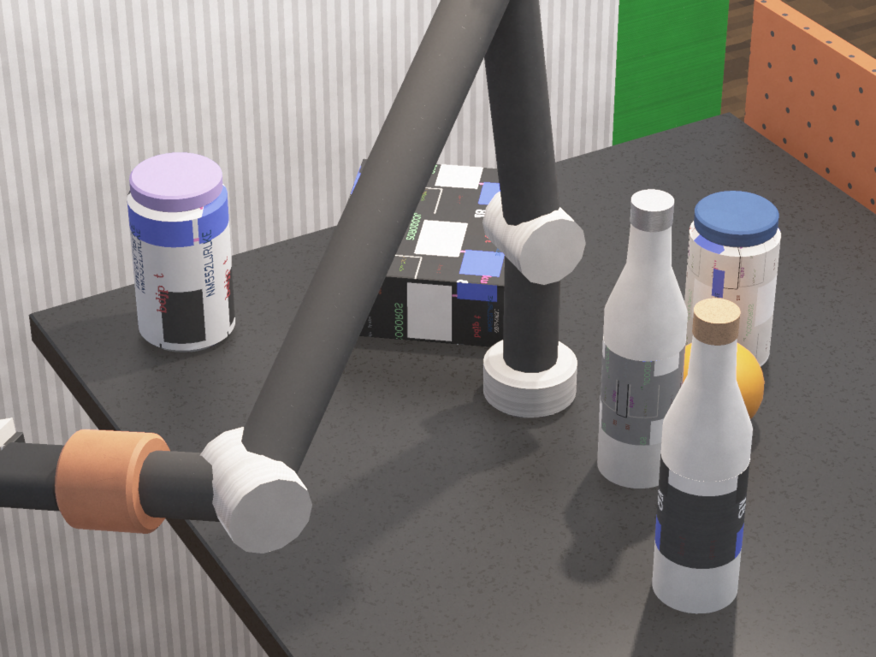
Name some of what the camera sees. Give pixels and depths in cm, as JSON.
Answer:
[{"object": "jar", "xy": [736, 263], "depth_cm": 172.2}]

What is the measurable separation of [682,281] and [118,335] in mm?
478

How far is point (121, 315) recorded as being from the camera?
73.38 inches

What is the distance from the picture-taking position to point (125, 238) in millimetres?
2140

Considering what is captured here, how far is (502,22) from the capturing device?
1.555m

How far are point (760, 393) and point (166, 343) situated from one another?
0.479 metres

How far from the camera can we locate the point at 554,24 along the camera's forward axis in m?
2.277

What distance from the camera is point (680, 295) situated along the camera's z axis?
1602 millimetres

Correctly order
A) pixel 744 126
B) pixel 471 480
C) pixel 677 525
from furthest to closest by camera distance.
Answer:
pixel 744 126
pixel 471 480
pixel 677 525

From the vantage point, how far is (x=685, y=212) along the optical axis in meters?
2.002

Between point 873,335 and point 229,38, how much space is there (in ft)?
2.189

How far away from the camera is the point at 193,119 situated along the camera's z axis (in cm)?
211.2

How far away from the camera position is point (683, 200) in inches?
79.52

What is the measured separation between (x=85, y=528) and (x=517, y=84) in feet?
1.434

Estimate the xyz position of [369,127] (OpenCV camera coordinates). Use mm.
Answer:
(-68, -199, 2223)

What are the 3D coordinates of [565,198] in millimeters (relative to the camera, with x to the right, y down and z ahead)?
(116, -117, 2023)

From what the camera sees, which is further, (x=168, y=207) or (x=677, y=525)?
(x=168, y=207)

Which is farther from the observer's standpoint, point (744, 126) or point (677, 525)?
point (744, 126)
